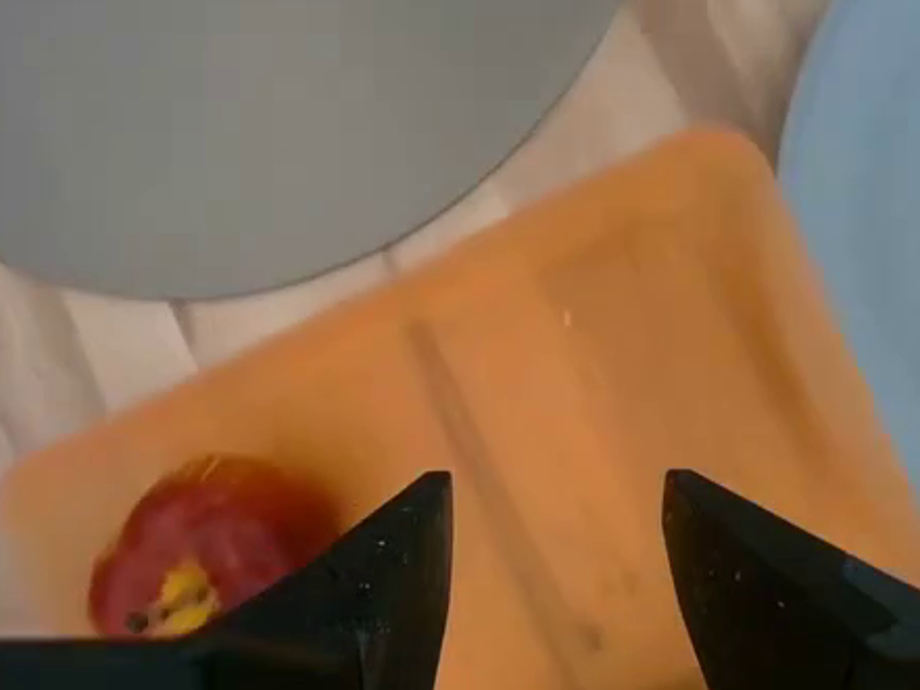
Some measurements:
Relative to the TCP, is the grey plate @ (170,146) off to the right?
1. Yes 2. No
2. No
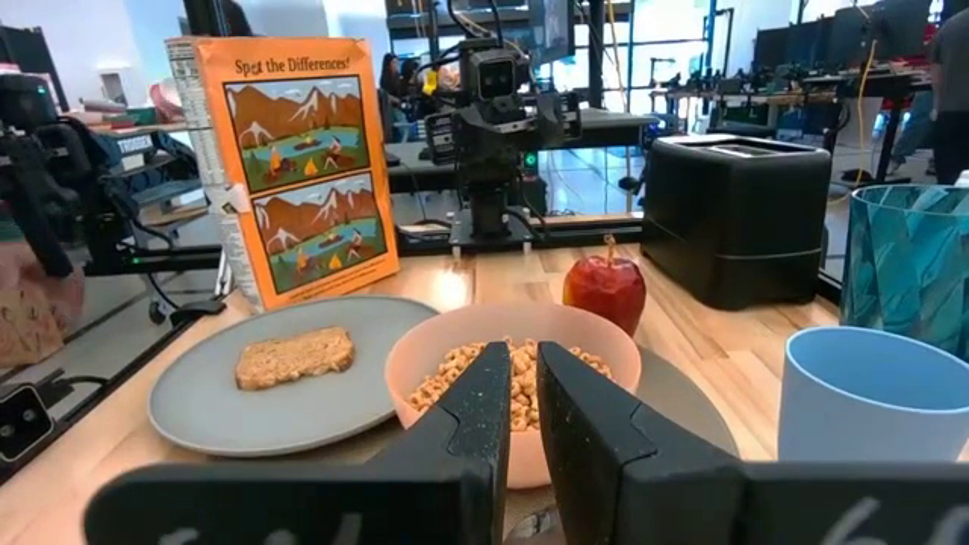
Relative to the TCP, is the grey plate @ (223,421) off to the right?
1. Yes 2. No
2. No
